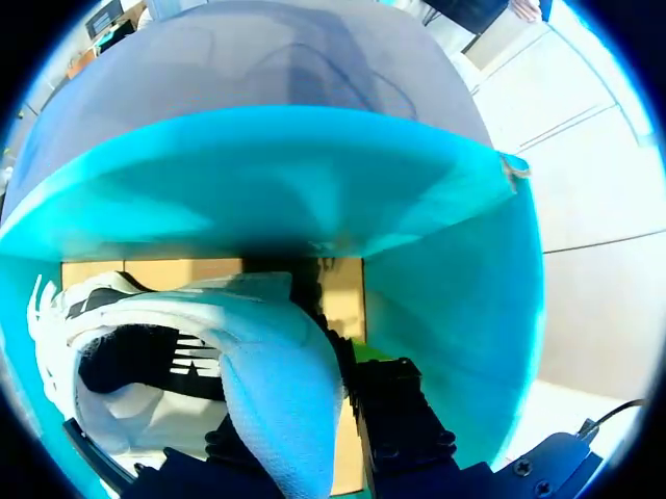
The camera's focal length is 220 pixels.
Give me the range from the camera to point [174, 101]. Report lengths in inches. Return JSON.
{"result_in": 6}
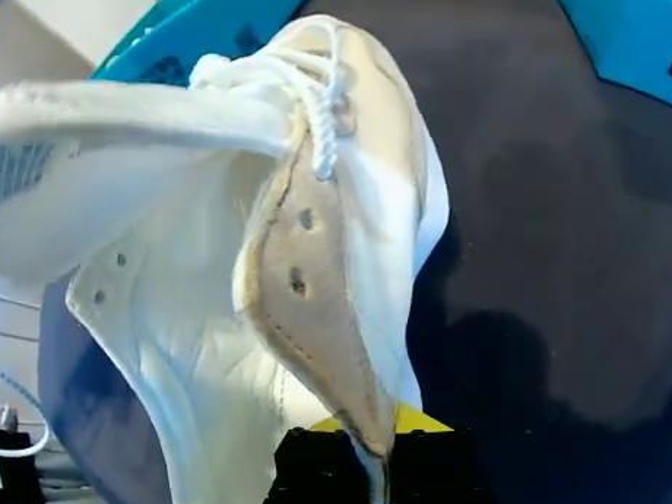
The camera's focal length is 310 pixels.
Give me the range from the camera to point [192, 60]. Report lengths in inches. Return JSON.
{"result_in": 12}
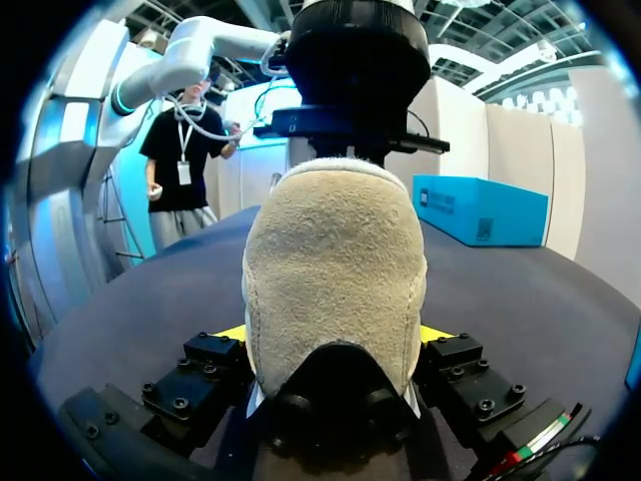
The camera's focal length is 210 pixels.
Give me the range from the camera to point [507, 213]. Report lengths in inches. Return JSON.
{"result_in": 14}
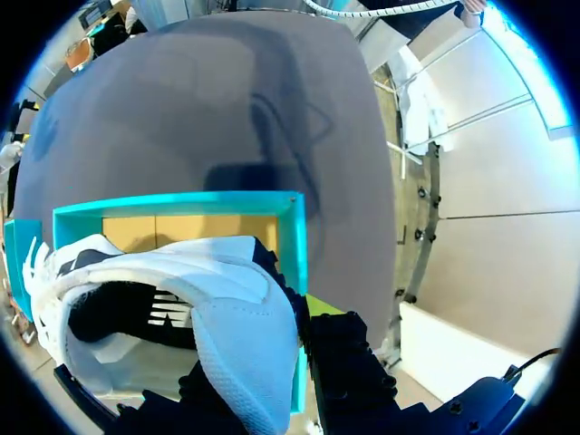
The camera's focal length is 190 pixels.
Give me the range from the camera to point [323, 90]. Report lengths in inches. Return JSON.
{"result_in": 13}
